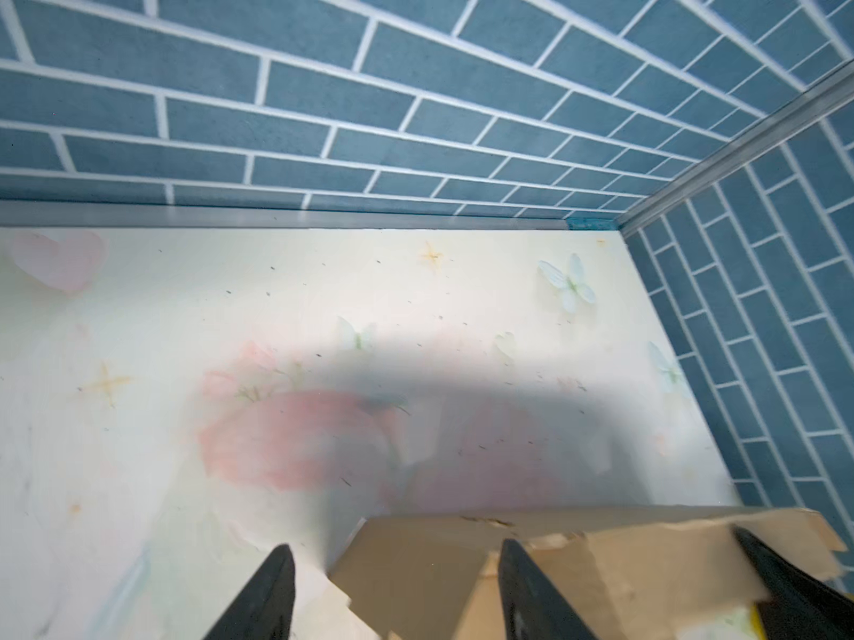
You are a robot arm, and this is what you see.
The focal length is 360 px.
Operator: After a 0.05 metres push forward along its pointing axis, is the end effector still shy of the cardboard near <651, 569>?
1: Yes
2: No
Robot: 1: Yes
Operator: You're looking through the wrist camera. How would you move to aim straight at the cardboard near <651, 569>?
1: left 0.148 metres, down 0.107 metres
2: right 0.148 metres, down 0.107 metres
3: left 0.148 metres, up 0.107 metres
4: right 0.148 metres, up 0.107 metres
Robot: 2: right 0.148 metres, down 0.107 metres
